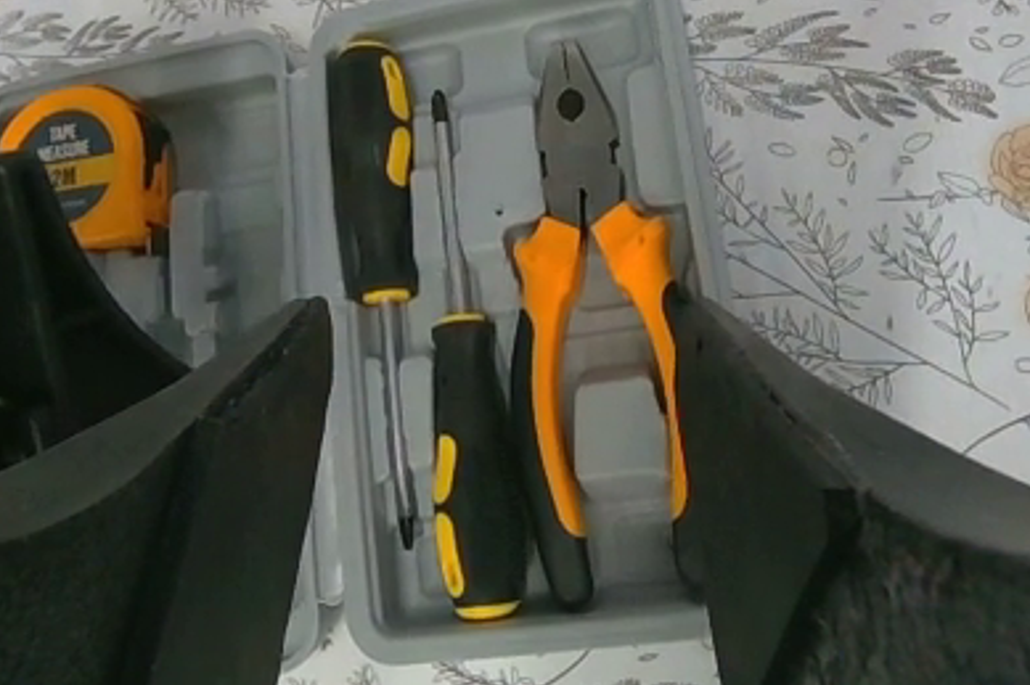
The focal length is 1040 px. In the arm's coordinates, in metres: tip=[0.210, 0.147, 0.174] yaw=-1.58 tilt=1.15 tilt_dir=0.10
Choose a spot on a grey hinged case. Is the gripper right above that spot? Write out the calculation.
Grey hinged case: at (239, 104)
Where the gripper would land: (638, 400)
Gap right in the image ≈ -0.137 m
Gap up in the image ≈ 0.105 m
Image right, in the arm's axes = (cos(yaw), sin(yaw)) = (cos(-1.58), sin(-1.58)) = (-0.009, -1.000)
Image up, in the arm's axes = (-sin(yaw), cos(yaw)) = (1.000, -0.009)
Move = gap right · image right + gap up · image up = -0.137 · (-0.009, -1.000) + 0.105 · (1.000, -0.009) = (0.106, 0.136) m
New position = tip + move = (0.210, 0.147) + (0.106, 0.136) = (0.316, 0.283) m
Length of the move = √(0.106² + 0.136²) = 0.172 m
Lined up (within 0.02 m)? 0.172 ≥ 0.02, so no
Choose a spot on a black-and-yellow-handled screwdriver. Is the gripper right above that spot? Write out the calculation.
Black-and-yellow-handled screwdriver: at (364, 78)
Where the gripper would land: (638, 400)
Gap right in the image ≈ -0.081 m
Gap up in the image ≈ 0.100 m
Image right, in the arm's axes = (cos(yaw), sin(yaw)) = (cos(-1.58), sin(-1.58)) = (-0.009, -1.000)
Image up, in the arm's axes = (-sin(yaw), cos(yaw)) = (1.000, -0.009)
Move = gap right · image right + gap up · image up = -0.081 · (-0.009, -1.000) + 0.100 · (1.000, -0.009) = (0.101, 0.080) m
New position = tip + move = (0.210, 0.147) + (0.101, 0.080) = (0.311, 0.227) m
Length of the move = √(0.101² + 0.080²) = 0.129 m
Lined up (within 0.02 m)? 0.129 ≥ 0.02, so no
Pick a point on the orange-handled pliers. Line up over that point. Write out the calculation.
Orange-handled pliers: at (586, 204)
Where the gripper would land: (638, 400)
Gap right in the image ≈ -0.014 m
Gap up in the image ≈ 0.057 m
Image right, in the arm's axes = (cos(yaw), sin(yaw)) = (cos(-1.58), sin(-1.58)) = (-0.009, -1.000)
Image up, in the arm's axes = (-sin(yaw), cos(yaw)) = (1.000, -0.009)
Move = gap right · image right + gap up · image up = -0.014 · (-0.009, -1.000) + 0.057 · (1.000, -0.009) = (0.057, 0.013) m
New position = tip + move = (0.210, 0.147) + (0.057, 0.013) = (0.267, 0.160) m
Length of the move = √(0.057² + 0.013²) = 0.058 m
Already lined up (within 0.02 m)? 0.058 ≥ 0.02, so no
